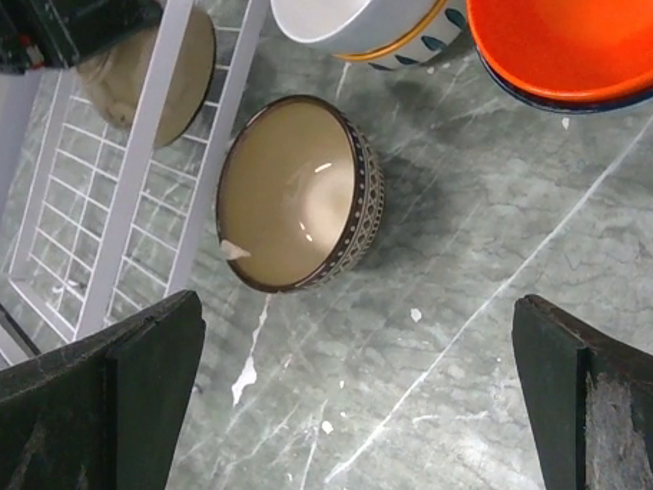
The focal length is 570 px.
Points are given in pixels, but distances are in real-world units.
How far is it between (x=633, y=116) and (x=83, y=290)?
51.6cm

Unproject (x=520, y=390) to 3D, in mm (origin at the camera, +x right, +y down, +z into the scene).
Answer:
(97, 72, 274)

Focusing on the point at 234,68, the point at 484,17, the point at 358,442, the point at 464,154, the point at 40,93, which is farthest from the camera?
the point at 40,93

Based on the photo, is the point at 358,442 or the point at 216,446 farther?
the point at 216,446

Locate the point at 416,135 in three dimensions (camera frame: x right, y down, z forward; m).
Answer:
(0.054, -0.066, 0.335)

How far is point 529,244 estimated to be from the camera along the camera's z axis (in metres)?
0.279

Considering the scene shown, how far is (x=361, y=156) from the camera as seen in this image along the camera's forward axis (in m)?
0.288

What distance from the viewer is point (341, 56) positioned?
12.00 inches

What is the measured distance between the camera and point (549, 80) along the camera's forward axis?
0.220 m

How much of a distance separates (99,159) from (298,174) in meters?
0.317

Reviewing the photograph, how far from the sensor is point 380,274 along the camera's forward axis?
1.116 feet

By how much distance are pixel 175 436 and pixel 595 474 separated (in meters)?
0.088

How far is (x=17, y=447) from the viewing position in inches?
2.88

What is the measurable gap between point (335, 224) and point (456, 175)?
8.5 centimetres

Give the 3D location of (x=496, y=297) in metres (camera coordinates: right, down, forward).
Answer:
(0.089, 0.027, 0.288)

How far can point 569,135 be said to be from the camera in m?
0.272

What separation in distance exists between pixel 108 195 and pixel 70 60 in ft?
0.857

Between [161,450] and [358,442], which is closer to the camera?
[161,450]

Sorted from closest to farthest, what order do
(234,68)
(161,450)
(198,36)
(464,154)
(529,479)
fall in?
(161,450) → (529,479) → (464,154) → (234,68) → (198,36)

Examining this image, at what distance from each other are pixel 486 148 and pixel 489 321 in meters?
0.094

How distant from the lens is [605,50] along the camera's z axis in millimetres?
230

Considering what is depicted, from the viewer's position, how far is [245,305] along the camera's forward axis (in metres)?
0.417
